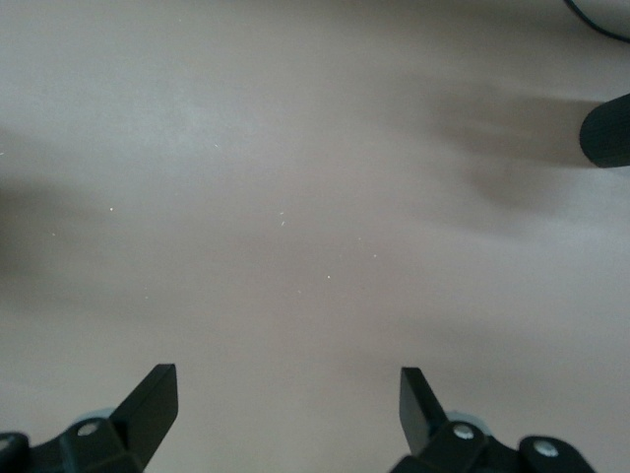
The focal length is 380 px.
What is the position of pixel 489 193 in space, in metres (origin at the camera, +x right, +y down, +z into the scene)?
(0.256, -0.066, 0.564)

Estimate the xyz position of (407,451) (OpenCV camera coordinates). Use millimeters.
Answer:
(142, 339, 600)

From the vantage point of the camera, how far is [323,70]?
55.4cm

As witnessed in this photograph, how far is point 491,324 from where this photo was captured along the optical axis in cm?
58.0

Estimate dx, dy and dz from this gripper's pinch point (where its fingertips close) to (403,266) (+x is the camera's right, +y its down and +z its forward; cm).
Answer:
(14.0, -1.7, 41.2)

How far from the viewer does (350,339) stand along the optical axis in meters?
0.59

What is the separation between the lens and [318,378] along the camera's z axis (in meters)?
0.59

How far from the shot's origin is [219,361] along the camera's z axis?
0.60 metres

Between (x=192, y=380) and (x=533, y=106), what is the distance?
66.3 centimetres

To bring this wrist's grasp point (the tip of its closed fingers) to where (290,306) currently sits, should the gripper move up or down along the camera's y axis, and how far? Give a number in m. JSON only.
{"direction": "down", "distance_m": 0.046}

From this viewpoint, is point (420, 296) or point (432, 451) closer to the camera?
point (432, 451)

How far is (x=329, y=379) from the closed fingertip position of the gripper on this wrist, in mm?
461

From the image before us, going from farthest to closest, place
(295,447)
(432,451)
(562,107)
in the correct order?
(295,447), (562,107), (432,451)

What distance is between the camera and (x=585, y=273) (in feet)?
1.87

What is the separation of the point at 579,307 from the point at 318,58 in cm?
54.2

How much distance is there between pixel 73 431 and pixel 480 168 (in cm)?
57.3

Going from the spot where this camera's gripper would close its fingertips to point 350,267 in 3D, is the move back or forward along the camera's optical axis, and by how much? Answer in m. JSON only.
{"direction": "forward", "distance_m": 0.414}

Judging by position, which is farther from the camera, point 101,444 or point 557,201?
point 557,201

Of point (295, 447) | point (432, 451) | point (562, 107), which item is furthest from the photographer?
point (295, 447)

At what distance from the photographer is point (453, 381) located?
1.933 feet

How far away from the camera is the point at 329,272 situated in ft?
1.90

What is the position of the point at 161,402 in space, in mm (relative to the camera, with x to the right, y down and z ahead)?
(-56, 59, 135)

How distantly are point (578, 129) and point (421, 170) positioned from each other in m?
0.24

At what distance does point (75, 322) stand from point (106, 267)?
0.343 feet

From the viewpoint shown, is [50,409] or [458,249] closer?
[458,249]

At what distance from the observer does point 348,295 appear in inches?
22.90

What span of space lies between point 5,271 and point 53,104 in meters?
0.27
